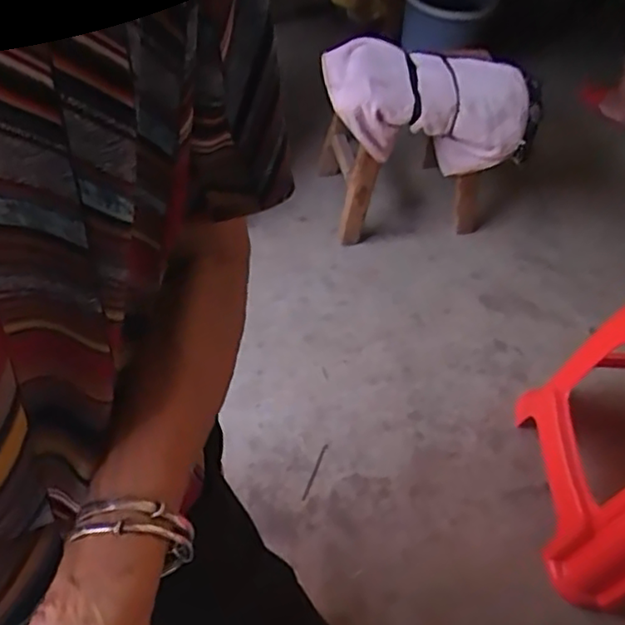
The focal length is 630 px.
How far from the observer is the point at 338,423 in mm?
1171

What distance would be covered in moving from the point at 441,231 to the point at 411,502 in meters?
0.680

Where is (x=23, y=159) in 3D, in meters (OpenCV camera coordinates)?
(-0.106, -0.056, 0.232)

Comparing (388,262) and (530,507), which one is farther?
(388,262)

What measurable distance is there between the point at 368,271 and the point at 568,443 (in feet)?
1.958

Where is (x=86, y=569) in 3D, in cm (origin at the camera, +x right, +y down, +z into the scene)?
(-10.0, 11.4, 28.0)

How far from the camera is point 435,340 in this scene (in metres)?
1.312

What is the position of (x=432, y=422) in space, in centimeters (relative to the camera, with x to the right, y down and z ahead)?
(22.6, 20.8, 119.5)

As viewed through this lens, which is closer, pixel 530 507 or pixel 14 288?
pixel 14 288

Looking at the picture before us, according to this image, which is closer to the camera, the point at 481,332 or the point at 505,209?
the point at 481,332

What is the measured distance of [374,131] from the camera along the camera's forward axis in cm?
123.2

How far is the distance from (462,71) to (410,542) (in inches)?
36.92

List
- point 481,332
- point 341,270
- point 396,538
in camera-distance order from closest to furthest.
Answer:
point 396,538 → point 481,332 → point 341,270

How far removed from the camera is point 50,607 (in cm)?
27.4

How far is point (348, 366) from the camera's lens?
1.244m

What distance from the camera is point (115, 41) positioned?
0.231 meters

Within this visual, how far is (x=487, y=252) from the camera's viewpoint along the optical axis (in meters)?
1.482

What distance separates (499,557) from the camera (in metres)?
1.030

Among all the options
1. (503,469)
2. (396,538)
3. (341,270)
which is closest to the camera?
(396,538)

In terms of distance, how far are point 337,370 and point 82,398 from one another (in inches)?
37.36

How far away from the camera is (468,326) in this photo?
1.301 m

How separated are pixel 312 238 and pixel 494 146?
427 mm

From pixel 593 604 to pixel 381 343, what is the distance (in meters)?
0.576
